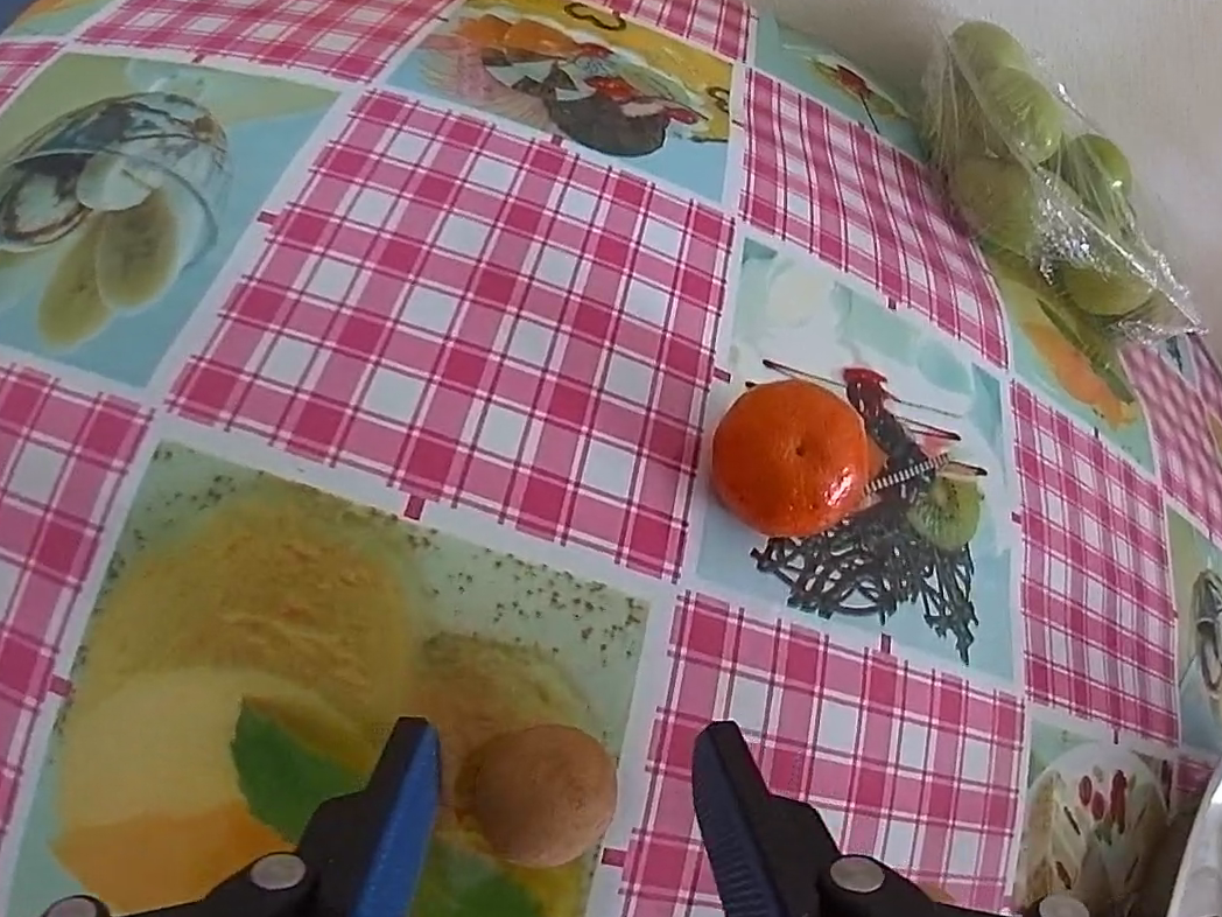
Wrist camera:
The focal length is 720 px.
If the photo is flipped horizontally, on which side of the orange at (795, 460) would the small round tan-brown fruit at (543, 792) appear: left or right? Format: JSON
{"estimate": "right"}
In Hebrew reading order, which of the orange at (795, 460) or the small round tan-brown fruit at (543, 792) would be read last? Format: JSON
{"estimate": "the small round tan-brown fruit"}
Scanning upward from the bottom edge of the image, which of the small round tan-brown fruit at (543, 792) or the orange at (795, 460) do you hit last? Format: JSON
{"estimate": "the orange"}
